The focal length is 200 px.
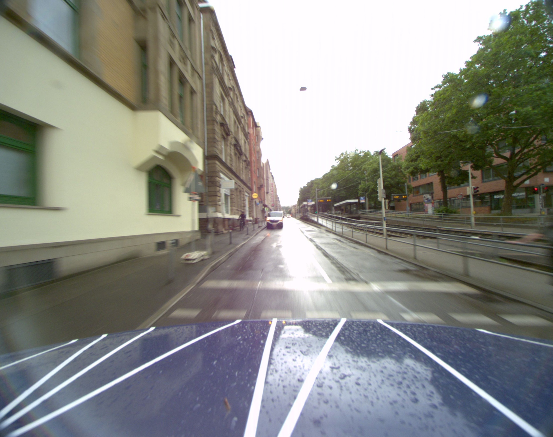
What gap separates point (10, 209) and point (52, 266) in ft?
4.12

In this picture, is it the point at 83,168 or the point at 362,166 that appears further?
the point at 362,166

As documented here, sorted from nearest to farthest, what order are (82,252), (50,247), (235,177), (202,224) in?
(50,247) → (82,252) → (202,224) → (235,177)

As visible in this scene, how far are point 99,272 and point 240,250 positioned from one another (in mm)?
5217

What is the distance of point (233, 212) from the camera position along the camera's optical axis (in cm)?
1857

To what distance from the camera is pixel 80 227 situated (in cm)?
476

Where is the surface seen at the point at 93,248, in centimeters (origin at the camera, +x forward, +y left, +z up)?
(503, 453, -73)

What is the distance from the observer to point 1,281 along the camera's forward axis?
336 cm

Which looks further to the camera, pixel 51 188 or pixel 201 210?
pixel 201 210

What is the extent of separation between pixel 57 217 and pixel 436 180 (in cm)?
5204

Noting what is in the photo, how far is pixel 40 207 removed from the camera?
4.15 m

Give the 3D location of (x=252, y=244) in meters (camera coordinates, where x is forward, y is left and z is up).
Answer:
(11.44, 1.34, -1.45)

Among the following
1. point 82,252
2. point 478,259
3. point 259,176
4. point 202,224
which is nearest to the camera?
point 82,252

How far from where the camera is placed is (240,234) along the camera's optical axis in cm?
1558

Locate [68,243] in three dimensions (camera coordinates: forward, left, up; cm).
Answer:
(450, 463, -56)

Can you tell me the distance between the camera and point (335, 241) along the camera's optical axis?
1265 centimetres

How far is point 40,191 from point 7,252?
4.32ft

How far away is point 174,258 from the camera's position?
286 inches

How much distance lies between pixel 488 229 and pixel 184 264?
20.7m

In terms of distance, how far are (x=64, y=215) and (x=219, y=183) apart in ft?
34.5

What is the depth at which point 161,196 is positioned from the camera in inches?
332

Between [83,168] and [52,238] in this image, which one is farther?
[83,168]

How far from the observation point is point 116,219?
19.1 feet
